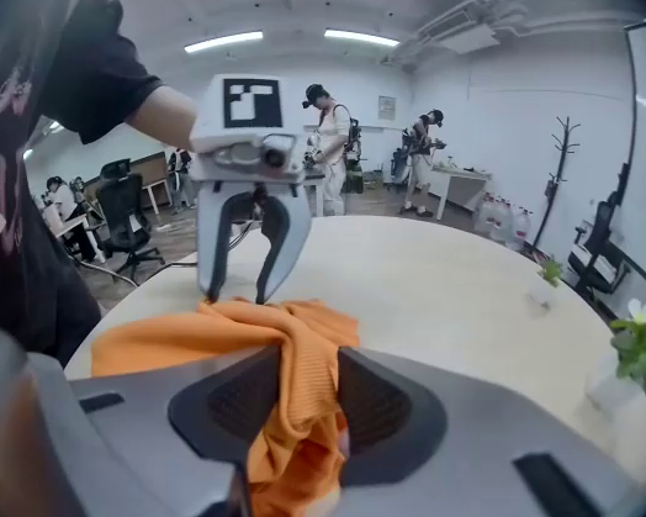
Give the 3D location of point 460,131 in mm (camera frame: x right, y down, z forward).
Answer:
(2523, -2281, 2544)

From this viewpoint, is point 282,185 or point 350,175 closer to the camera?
point 282,185

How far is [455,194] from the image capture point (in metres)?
3.051

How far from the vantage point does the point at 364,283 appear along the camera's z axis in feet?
1.014

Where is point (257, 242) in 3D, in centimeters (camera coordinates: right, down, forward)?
(-16.0, -3.9, 43.1)

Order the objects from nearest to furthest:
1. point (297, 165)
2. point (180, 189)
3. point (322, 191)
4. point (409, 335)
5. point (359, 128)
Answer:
point (297, 165), point (409, 335), point (322, 191), point (359, 128), point (180, 189)

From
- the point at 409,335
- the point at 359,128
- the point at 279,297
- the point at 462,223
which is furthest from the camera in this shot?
the point at 462,223

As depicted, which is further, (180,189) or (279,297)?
(180,189)

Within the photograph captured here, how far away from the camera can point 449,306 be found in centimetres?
25.7

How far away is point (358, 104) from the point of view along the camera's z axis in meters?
3.447

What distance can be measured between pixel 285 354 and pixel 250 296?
198 mm

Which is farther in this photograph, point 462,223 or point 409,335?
point 462,223

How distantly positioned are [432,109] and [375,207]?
276.3cm

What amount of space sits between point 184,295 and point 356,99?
4.898m

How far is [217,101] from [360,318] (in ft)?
0.931

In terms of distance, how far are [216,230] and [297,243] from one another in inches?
2.70

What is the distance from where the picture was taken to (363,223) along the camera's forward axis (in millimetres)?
518

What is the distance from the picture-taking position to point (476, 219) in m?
2.327

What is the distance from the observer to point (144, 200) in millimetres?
3470

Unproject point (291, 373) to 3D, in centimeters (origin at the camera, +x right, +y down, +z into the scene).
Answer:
(-1.8, 6.8, 9.8)

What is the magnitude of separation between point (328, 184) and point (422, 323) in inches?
71.21

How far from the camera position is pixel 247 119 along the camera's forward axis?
4.72 inches

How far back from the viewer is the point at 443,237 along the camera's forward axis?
452 millimetres
